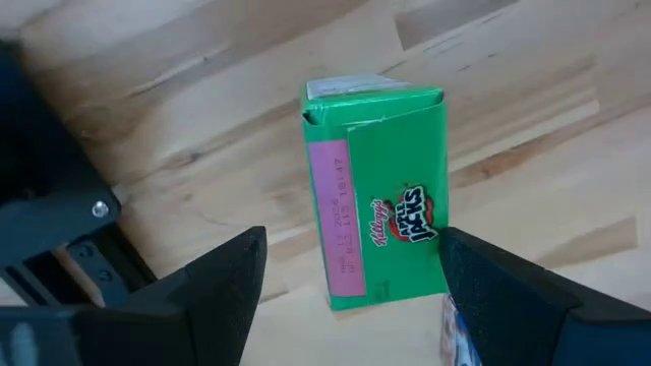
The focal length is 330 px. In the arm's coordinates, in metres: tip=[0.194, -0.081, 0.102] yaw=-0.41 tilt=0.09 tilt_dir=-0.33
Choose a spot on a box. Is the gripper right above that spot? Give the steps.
Box: pixel (373, 117)
Where the gripper would land: (358, 242)
Offset right in the picture ~ 0.002 m
Offset up in the picture ~ 0.042 m
Picture right, in the arm's axes = (cos(yaw), sin(yaw)) = (cos(-0.41), sin(-0.41)) = (0.917, -0.399)
Picture up, in the arm's axes = (-sin(yaw), cos(yaw)) = (0.399, 0.917)
Move = offset right * picture right + offset up * picture up = 0.002 * (0.917, -0.399) + 0.042 * (0.399, 0.917) = (0.019, 0.038) m
Goal = tip + move = (0.194, -0.081) + (0.019, 0.038) = (0.213, -0.043) m
Length of the move = sqrt(0.019**2 + 0.038**2) = 0.042 m
Lined up (within 0.02 m)? 0.042 >= 0.02, so no
